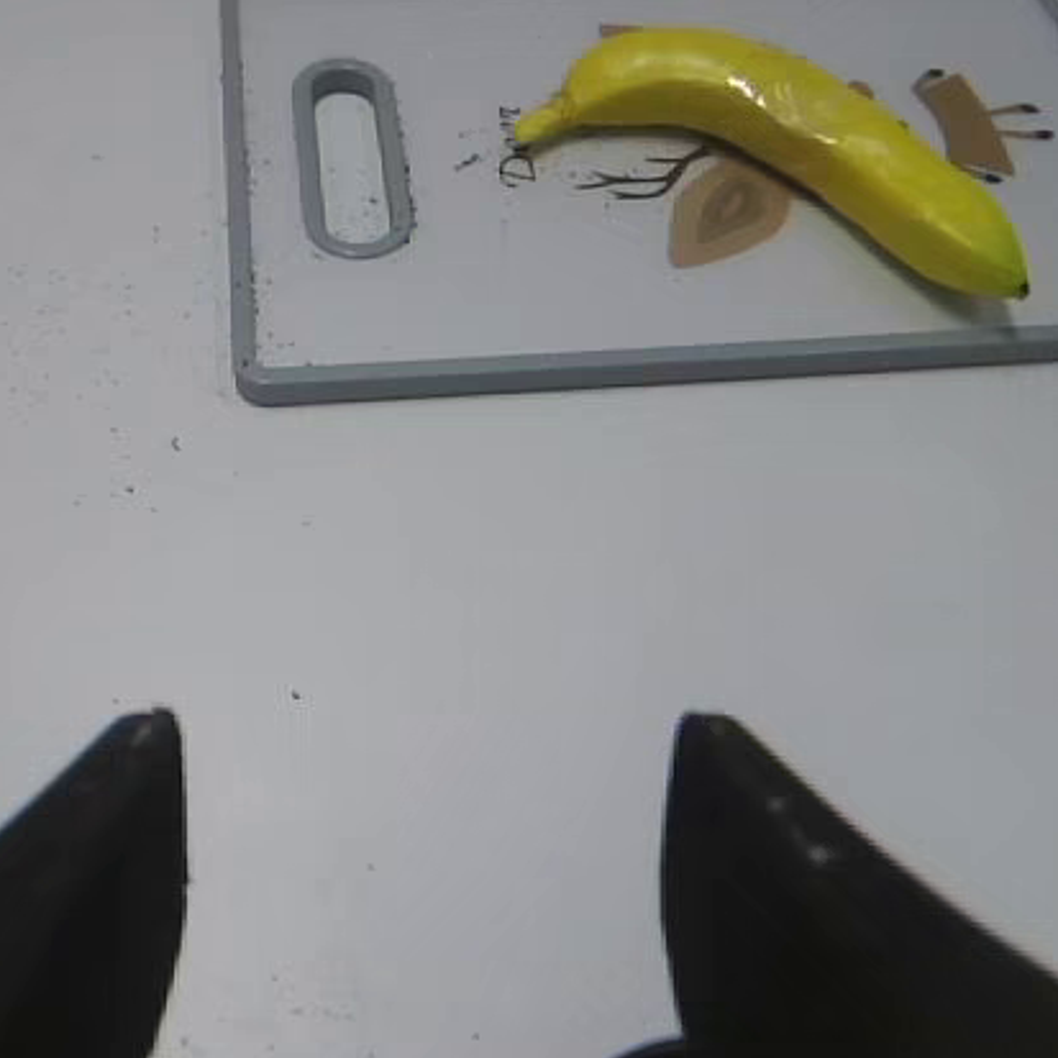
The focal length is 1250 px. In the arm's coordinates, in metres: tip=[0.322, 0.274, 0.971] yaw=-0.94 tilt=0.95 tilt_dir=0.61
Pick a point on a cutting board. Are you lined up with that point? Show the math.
Cutting board: pixel (705, 370)
Spot straight below the gripper: below the picture
Gap right in the picture ~ 0.105 m
Gap up in the picture ~ 0.229 m
Picture right, in the arm's axes = (cos(yaw), sin(yaw)) = (cos(-0.94), sin(-0.94)) = (0.590, -0.808)
Picture up, in the arm's axes = (-sin(yaw), cos(yaw)) = (0.808, 0.590)
Move = gap right * picture right + gap up * picture up = 0.105 * (0.590, -0.808) + 0.229 * (0.808, 0.590) = (0.247, 0.050) m
New position = tip + move = (0.322, 0.274) + (0.247, 0.050) = (0.569, 0.324) m
Length of the move = sqrt(0.247**2 + 0.050**2) = 0.252 m
Lined up (within 0.02 m)? 0.252 >= 0.02, so no
